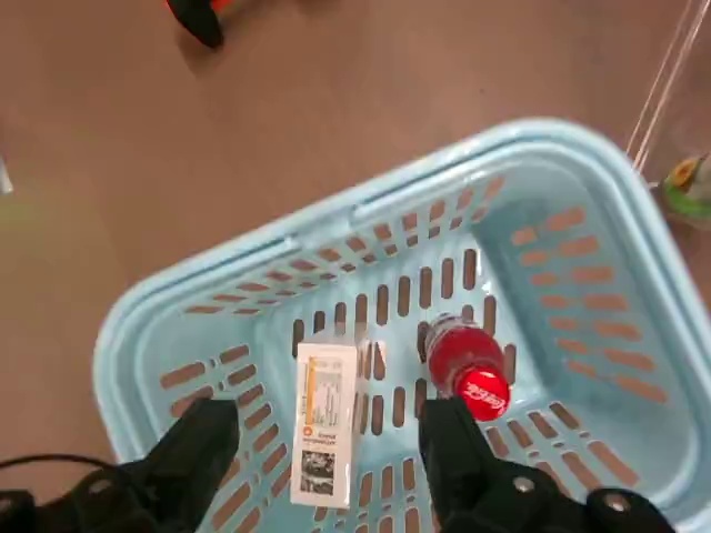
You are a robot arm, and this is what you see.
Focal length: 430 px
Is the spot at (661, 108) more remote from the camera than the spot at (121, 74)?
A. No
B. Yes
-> A.
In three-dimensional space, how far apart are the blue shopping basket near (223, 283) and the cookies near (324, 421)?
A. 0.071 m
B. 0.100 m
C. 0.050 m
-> B.
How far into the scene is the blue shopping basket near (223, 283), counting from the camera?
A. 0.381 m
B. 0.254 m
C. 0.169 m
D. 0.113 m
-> B.
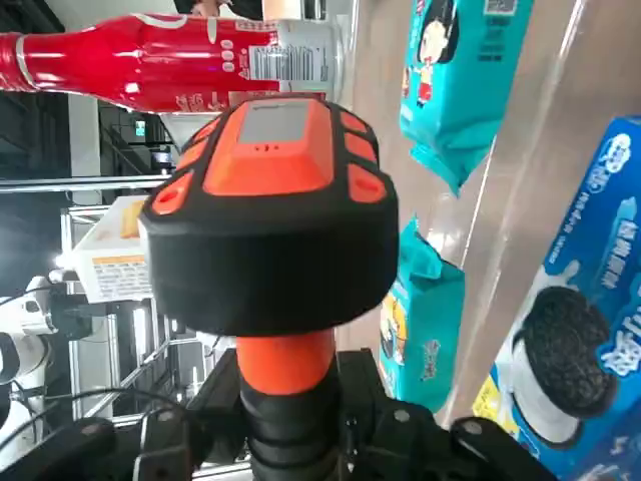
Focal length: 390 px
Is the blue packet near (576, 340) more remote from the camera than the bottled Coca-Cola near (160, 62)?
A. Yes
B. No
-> B.
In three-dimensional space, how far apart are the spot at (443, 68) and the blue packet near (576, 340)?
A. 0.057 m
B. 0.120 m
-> B.
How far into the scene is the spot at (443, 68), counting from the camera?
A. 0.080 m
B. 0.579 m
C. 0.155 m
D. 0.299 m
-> C.
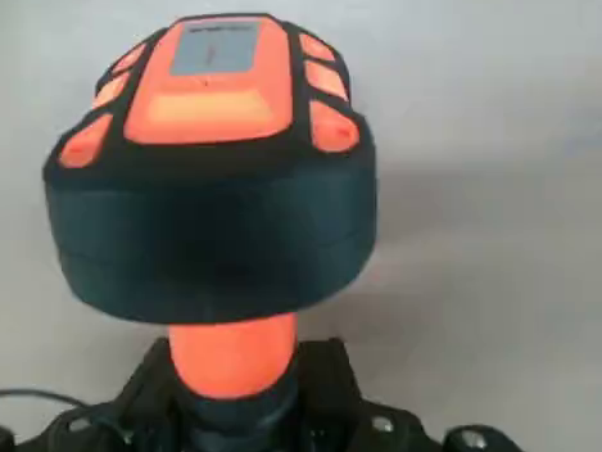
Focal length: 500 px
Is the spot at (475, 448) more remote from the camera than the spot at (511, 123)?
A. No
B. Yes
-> A.
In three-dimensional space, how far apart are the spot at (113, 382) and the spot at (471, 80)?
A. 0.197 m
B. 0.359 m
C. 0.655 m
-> A.
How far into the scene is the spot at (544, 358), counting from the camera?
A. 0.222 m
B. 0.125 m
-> A.
